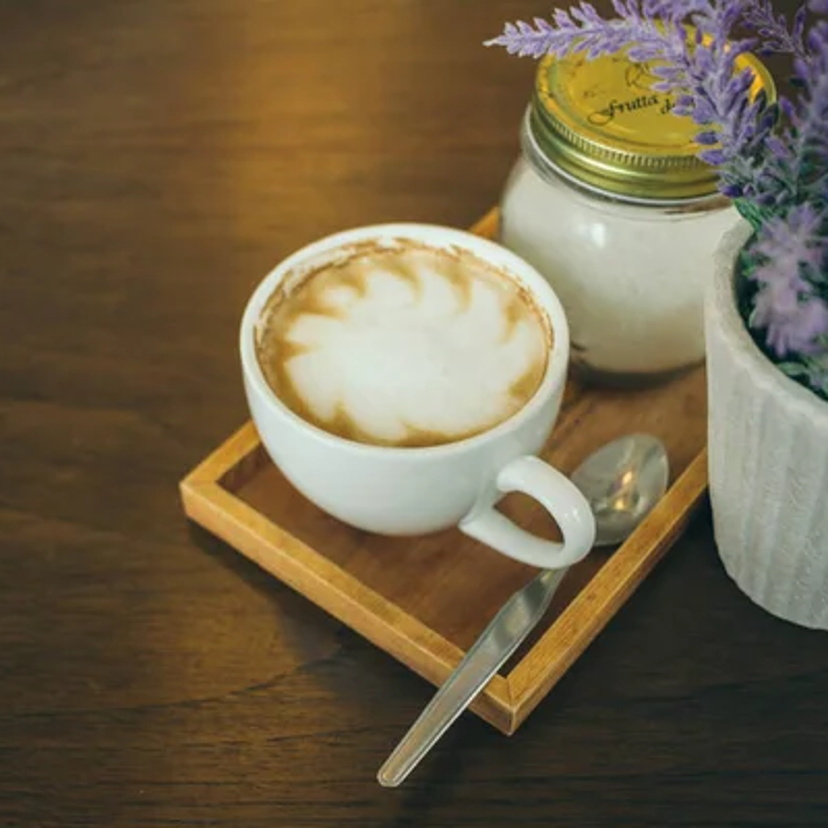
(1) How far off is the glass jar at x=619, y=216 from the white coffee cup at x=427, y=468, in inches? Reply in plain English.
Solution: As the crow flies, the white coffee cup at x=427, y=468 to the glass jar at x=619, y=216 is 4.2 in.
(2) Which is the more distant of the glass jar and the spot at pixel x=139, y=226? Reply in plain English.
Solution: Comparing how far the glass jar and the spot at pixel x=139, y=226 are from the camera, the farther is the spot at pixel x=139, y=226.
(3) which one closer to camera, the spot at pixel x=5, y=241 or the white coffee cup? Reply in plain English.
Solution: Of the white coffee cup and the spot at pixel x=5, y=241, the one nearer the lens is the white coffee cup.
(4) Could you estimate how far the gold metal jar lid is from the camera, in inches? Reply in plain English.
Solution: The gold metal jar lid appears at a camera distance of 24.2 in.
